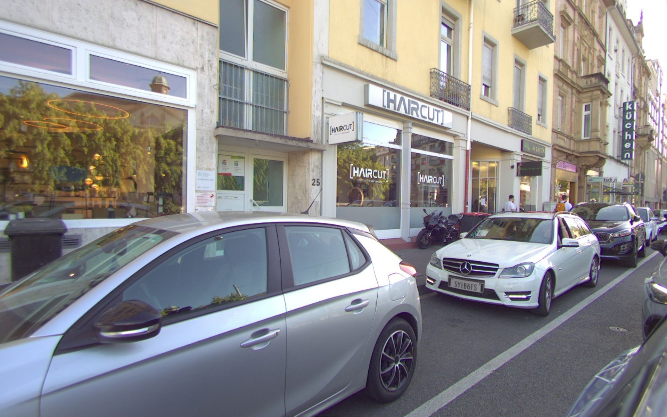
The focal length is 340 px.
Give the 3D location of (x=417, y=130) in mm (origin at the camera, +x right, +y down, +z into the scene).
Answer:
(2705, -2199, 10614)

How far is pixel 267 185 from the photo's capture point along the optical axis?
9.18 m

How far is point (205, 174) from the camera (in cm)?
615

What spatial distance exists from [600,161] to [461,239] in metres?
22.0

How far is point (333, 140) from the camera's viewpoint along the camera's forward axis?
7.88m

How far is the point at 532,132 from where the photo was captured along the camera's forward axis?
51.7 ft

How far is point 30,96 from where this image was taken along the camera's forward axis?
763 cm

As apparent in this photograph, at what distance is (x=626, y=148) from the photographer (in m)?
29.1

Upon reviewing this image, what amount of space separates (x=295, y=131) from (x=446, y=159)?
6.42 m

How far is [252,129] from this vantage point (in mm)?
6527

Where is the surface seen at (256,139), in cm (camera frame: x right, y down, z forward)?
(-142, -124, 680)

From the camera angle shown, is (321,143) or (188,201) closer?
(188,201)

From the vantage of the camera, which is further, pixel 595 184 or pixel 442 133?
pixel 595 184

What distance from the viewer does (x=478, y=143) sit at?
50.5 feet

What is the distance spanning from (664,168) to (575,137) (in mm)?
46012

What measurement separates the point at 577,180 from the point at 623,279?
17093 millimetres

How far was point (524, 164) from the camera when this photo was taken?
49.8 ft

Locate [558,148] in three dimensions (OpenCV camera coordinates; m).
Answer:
(12.27, -2.86, 18.47)

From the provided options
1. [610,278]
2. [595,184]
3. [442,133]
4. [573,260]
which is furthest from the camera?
[595,184]

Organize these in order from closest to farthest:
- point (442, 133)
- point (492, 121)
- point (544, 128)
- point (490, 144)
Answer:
point (442, 133), point (492, 121), point (490, 144), point (544, 128)

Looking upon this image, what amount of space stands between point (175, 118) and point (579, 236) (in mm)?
7670

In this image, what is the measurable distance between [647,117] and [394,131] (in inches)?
1810

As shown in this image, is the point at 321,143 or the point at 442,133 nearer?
the point at 321,143
